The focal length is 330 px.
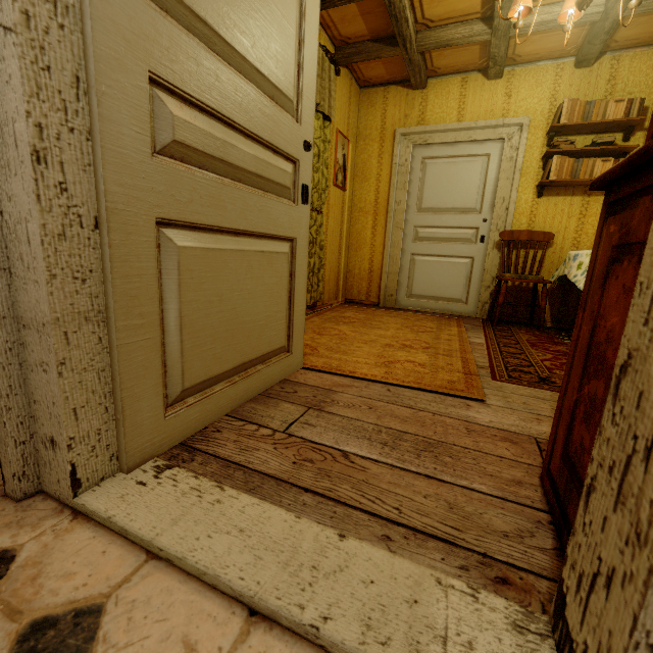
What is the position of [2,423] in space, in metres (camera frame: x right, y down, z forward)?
(-0.82, 0.25, 0.82)

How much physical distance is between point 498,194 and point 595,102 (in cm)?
113

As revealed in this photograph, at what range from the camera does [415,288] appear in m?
4.61

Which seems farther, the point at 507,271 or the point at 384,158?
the point at 384,158

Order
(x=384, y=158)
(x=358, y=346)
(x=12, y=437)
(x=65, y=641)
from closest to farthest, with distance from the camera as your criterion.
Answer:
(x=65, y=641) → (x=12, y=437) → (x=358, y=346) → (x=384, y=158)

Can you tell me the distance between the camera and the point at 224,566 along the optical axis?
0.70 m

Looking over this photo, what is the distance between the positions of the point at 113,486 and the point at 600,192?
4.90m

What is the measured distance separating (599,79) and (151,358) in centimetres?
500

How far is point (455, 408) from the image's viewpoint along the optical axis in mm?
1594

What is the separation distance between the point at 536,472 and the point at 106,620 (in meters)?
1.25

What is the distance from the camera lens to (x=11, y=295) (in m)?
0.79

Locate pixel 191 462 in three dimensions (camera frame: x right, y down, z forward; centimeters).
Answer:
(-45, 45, 108)

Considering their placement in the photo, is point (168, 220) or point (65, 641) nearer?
point (65, 641)

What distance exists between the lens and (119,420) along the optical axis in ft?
3.03

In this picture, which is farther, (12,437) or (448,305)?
(448,305)

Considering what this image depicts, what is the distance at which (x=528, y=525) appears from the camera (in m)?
0.90

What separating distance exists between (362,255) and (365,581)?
14.5ft

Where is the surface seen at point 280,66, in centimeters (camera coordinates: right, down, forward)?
(-19, -107, 135)

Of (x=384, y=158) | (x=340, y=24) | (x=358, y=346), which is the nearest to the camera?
(x=358, y=346)

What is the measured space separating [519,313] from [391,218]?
206 cm

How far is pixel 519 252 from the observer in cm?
385

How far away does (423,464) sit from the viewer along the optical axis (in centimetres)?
114

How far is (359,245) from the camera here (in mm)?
4773
